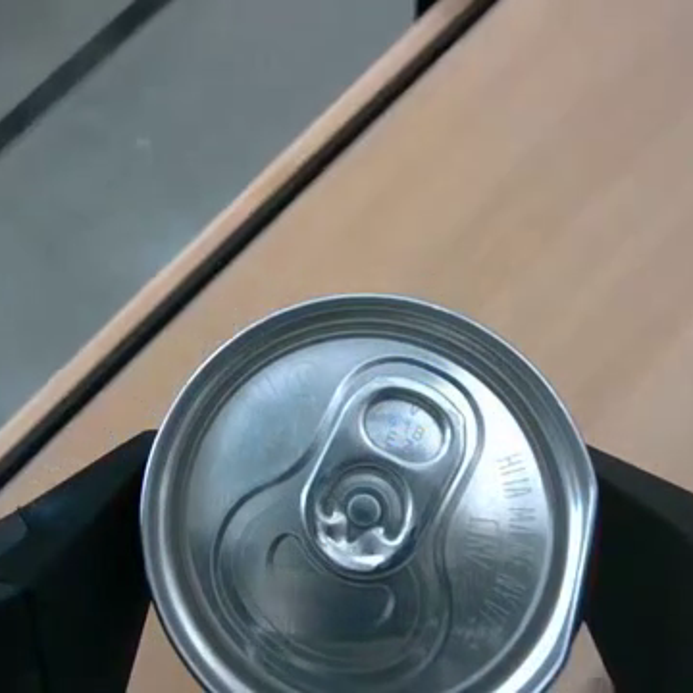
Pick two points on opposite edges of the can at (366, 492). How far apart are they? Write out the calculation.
Physical span ≈ 5.6 cm
Opposite edges: (143, 494), (595, 491)
Apparent span = √((595 - 143)² + (494 - 491)²) = 452 px
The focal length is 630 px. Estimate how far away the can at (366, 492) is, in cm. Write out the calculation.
Distance from the camera = focal length · physical span / apparent span = 630 · 5.6 / 452 = 7.8 cm
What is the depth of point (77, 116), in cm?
140.2
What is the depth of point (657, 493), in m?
0.081
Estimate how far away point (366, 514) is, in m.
0.077
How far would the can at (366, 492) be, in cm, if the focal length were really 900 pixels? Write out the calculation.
Distance from the camera = focal length · physical span / apparent span = 900 · 5.6 / 452 = 11.2 cm
